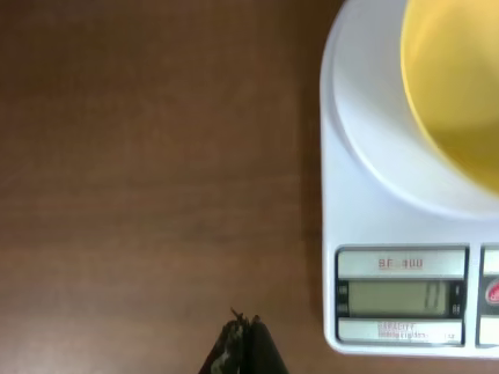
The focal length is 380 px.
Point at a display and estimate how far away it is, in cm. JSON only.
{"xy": [418, 299], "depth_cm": 20.1}
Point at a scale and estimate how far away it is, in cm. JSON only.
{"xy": [492, 285], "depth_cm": 19.5}
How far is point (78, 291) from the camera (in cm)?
25.1
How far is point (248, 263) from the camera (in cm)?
23.4
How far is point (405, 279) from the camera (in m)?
0.201
